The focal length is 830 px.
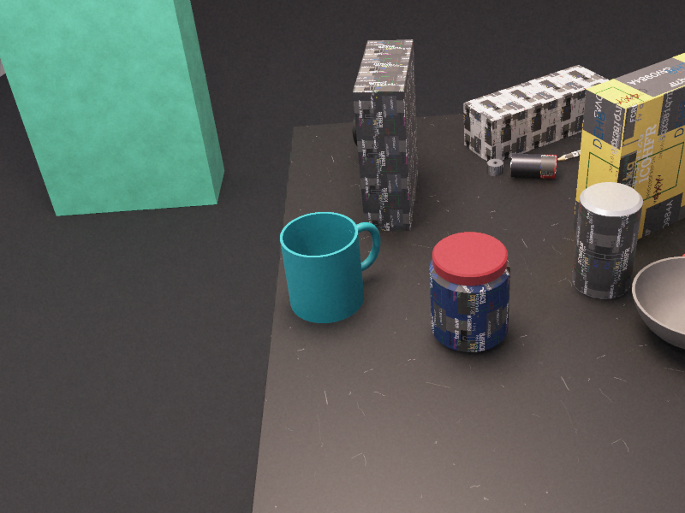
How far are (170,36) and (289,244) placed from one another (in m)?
1.545

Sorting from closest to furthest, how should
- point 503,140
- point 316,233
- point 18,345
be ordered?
point 316,233, point 503,140, point 18,345

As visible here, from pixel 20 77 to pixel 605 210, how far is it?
200.5cm

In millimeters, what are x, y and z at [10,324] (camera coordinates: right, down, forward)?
(-908, 186, 2281)

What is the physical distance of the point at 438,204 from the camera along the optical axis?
114.4cm

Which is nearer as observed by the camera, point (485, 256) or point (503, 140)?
point (485, 256)

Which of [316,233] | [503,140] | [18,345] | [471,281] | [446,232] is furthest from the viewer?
[18,345]

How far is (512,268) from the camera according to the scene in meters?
1.018

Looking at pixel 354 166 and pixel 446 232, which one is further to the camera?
pixel 354 166

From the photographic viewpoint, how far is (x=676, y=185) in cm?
102.4

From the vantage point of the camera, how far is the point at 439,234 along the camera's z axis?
108.7cm

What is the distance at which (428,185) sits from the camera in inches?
46.63

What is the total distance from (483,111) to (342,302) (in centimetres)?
40.8

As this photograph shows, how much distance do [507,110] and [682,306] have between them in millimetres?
399

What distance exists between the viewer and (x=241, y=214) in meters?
2.620

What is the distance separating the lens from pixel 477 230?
1.088m

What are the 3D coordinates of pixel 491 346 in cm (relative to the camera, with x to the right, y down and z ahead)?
(16.1, 9.8, 90.1)

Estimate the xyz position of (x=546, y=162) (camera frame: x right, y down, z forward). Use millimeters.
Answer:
(282, -131, 1151)

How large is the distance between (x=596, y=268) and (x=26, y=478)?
1.422 m

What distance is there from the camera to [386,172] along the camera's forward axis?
1049 millimetres

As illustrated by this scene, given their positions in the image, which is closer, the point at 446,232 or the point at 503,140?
the point at 446,232

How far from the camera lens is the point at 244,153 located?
9.620 feet

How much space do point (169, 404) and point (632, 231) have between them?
53.42 inches
